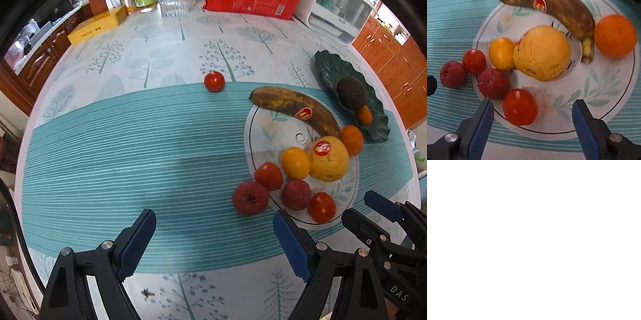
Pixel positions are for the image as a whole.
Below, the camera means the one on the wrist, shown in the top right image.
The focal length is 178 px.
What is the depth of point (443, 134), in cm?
18.2
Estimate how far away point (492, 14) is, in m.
0.241
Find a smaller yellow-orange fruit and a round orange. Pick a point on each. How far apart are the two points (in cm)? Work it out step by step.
Smaller yellow-orange fruit: pixel (501, 52), depth ≈ 18.2 cm
Round orange: pixel (616, 36), depth ≈ 15.9 cm
Difference in the image plane ≈ 11.5 cm
Depth difference = 18.2 - 15.9 = 2.3 cm
Straight-line distance = sqrt(difference in the image plane^2 + depth difference^2) = sqrt(11.5^2 + 2.3^2) = 11.7 cm
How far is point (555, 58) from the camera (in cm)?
15.2
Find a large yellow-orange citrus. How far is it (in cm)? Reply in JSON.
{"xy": [542, 53], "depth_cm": 15.2}
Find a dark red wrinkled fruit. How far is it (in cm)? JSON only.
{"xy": [452, 74], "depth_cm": 18.3}
